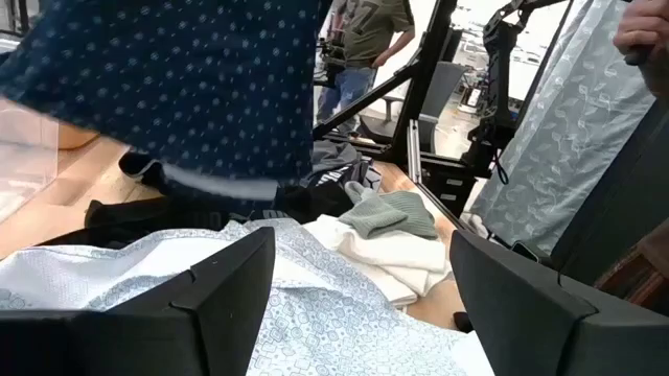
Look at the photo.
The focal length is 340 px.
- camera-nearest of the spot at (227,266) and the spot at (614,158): the spot at (227,266)
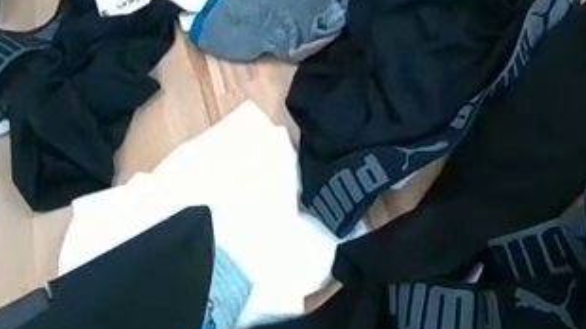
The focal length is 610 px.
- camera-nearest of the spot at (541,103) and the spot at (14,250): the spot at (541,103)
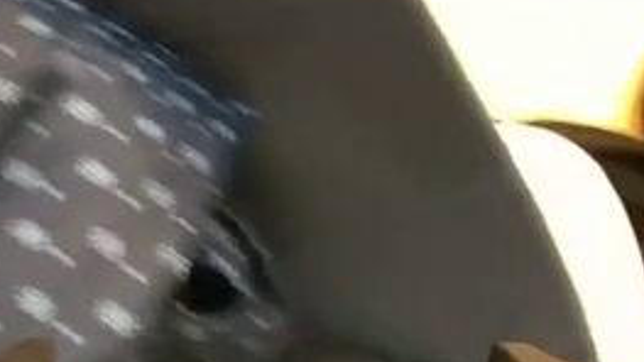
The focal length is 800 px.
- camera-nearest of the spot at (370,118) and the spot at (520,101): the spot at (370,118)
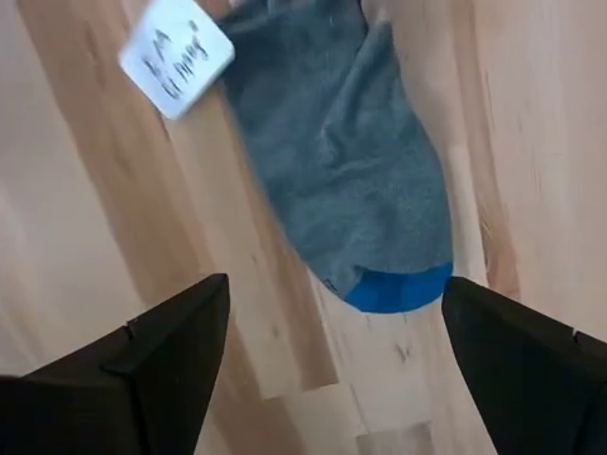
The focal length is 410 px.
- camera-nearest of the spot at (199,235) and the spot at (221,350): the spot at (221,350)
